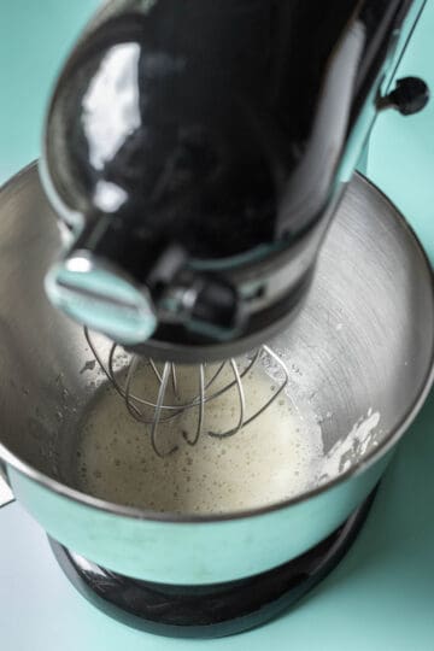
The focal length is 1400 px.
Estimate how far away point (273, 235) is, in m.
0.619
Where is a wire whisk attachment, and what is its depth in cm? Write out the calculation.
Position in the image: (188, 391)
Edge pixels: (111, 383), (280, 393)
Size in the image = √((280 - 111)² + (393 - 383)²) = 169 px
True size ≈ 11.4 cm
Distance from the camera = focal length × true size / size in the image = 1400 × 11.4 / 169 = 94.4 cm
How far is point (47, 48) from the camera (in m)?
1.054
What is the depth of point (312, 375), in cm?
94.4
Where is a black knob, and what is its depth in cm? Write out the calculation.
Position in the image: (406, 97)
Edge pixels: (379, 107), (428, 88)
Size in the image = √((428 - 379)² + (107 - 88)²) = 53 px
True size ≈ 2.8 cm
Distance from the camera = focal length × true size / size in the image = 1400 × 2.8 / 53 = 74.0 cm
